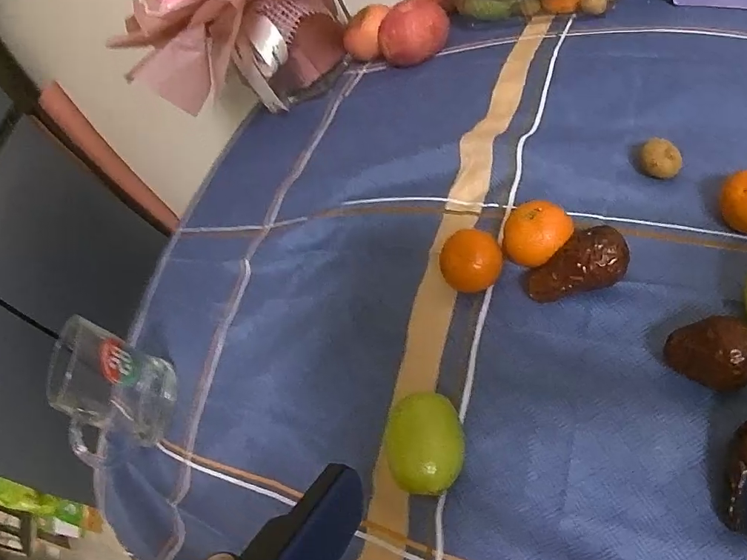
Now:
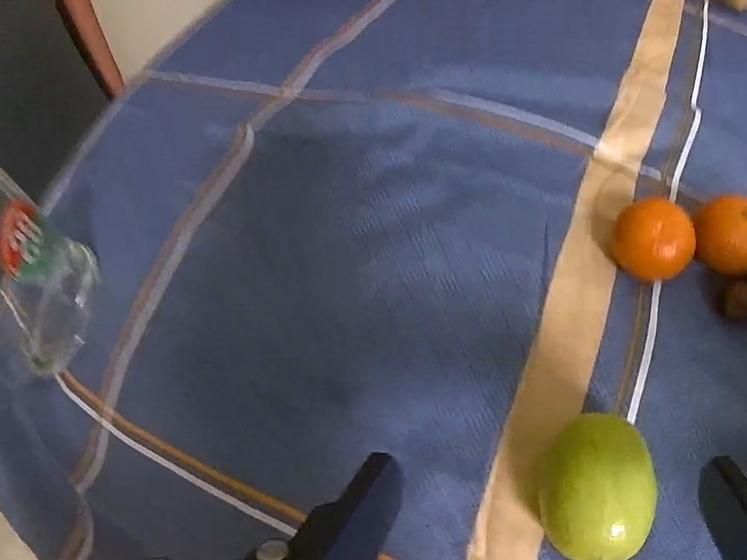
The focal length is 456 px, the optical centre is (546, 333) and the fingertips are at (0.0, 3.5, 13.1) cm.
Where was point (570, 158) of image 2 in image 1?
[430, 218]
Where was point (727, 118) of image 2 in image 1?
[571, 126]
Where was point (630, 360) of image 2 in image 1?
[466, 353]
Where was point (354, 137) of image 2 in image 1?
[303, 248]
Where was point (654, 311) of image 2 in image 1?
[483, 313]
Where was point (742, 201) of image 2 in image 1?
[529, 206]
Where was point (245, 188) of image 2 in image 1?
[250, 299]
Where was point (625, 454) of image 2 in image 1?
[427, 415]
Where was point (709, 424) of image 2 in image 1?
[531, 389]
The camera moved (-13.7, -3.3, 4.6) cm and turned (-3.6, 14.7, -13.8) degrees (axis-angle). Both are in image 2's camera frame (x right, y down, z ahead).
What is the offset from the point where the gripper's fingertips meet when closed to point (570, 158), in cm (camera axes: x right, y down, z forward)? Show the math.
Match in image 1: (430, 218)
Lens distortion: small
With the camera's turn undone = (430, 218) rotated by (3.6, -14.7, 13.8) degrees = (331, 131)
Disparity in x = 331 - 570 = -239 px
Pixels from centre = 331 - 546 = -215 px
Depth = (focal length × move right - pixels from centre × move ahead) / disparity = (456 × (-13.7) - (-215) × 4.6) / (-239) = (-6247.2 - (-989)) / (-239) = -5258.2 / (-239) = 22.0 cm
Right of the camera ≈ 1.2 cm
Down from the camera ≈ -8.9 cm
Offset = (right, down, depth) - fingertips = (1.2, -8.9, 22.0) - (0.0, 3.5, 13.1) = (1.2, -12.4, 8.9) cm
Between the fingers? no
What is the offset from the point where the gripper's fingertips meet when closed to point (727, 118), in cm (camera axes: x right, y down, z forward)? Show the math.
Match in image 1: (571, 126)
Lens distortion: too large to triangulate
Estimated depth ≈ 24.4 cm
Right of the camera ≈ 11.2 cm
Down from the camera ≈ -13.3 cm
Offset = (right, down, depth) - fingertips = (11.2, -13.3, 24.4) - (0.0, 3.5, 13.1) = (11.2, -16.8, 11.3) cm
Between the fingers? no
